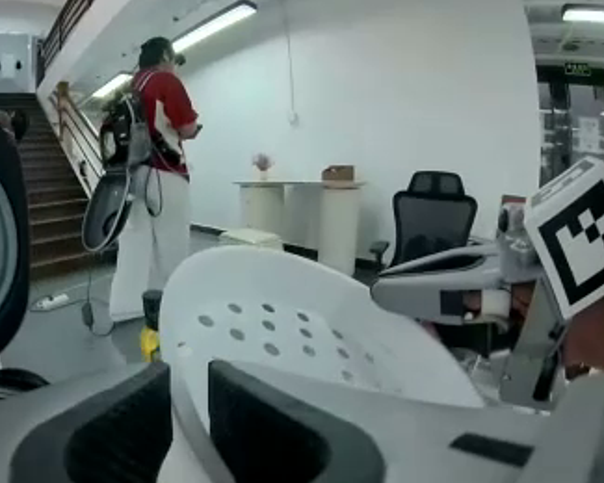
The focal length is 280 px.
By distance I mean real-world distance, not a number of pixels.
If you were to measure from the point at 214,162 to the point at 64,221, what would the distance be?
1823mm

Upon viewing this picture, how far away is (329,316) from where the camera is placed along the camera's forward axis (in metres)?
0.24

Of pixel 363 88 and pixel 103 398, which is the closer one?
pixel 103 398

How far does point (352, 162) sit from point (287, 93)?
2.960ft

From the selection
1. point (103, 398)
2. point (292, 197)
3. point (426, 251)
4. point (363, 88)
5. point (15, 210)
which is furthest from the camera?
point (292, 197)

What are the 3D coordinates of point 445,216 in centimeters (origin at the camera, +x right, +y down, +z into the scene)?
(89.4, -14.4, 181.7)

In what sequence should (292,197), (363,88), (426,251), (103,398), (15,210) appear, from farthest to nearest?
(292,197) > (363,88) > (426,251) > (15,210) > (103,398)

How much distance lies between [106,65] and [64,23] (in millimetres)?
1193

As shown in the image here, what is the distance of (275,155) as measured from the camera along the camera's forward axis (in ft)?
8.95

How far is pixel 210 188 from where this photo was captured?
3207 millimetres

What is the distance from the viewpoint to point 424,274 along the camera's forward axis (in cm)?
22.2

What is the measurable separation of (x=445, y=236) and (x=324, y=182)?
2.939ft

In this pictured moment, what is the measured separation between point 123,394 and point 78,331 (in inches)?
66.41

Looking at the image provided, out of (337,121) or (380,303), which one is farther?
(337,121)

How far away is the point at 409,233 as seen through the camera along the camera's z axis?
1926 millimetres

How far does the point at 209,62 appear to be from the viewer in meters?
2.79

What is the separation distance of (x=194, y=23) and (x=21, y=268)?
128.88 inches

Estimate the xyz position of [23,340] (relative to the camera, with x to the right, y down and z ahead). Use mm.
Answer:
(-1442, 601, 976)

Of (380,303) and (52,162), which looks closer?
(380,303)

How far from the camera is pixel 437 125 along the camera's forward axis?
2.07 metres

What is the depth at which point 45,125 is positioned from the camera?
2.77m

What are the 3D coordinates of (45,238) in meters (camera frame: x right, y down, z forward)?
(-2.235, 0.001, 1.791)

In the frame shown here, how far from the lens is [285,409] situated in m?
0.08
